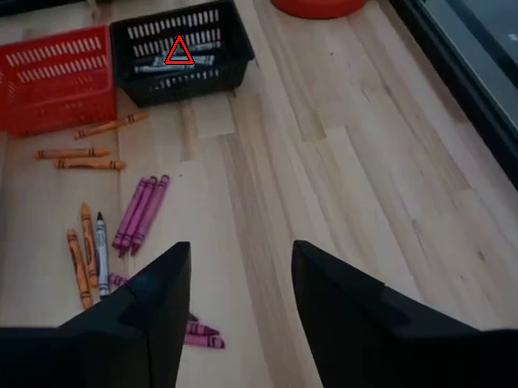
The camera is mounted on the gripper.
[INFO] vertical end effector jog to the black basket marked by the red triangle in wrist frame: up 3 inches
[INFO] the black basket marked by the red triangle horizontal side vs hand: left
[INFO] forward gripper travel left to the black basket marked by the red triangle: 16 inches
